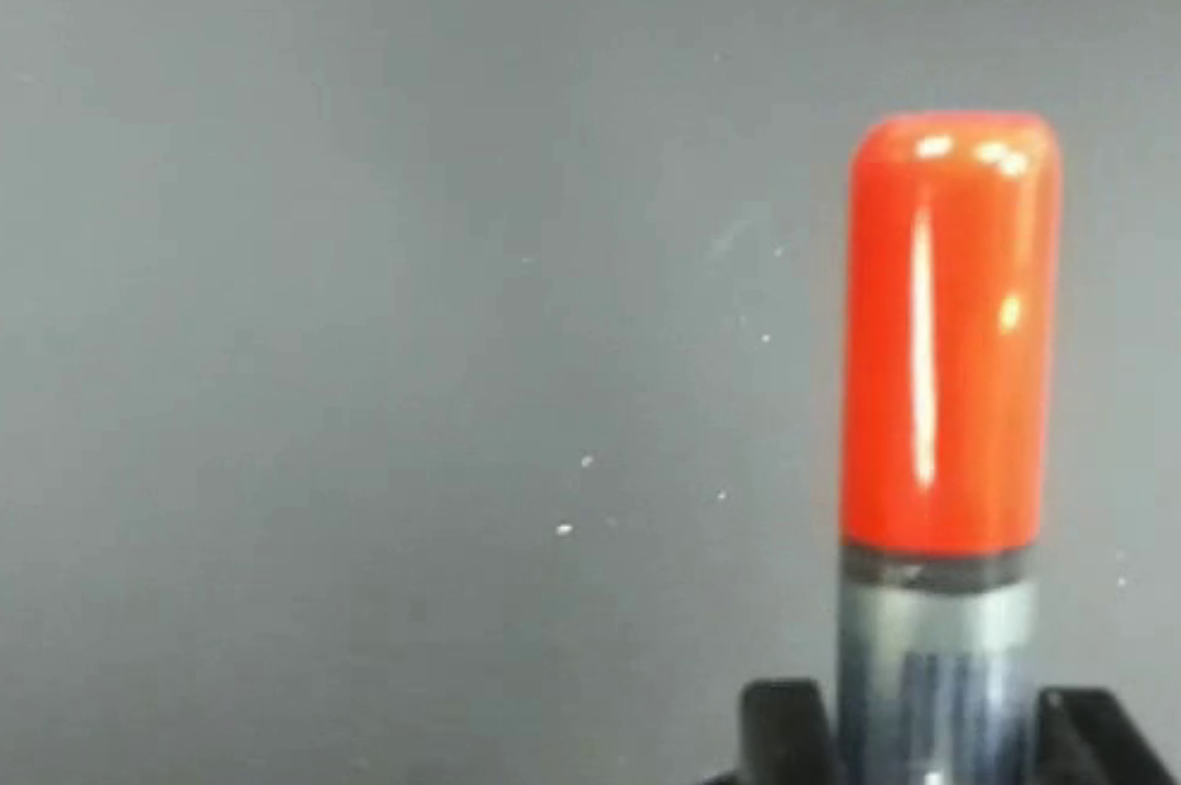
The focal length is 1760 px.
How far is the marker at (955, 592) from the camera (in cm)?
15.6
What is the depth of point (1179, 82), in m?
0.34
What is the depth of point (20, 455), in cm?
28.8
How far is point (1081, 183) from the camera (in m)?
0.33
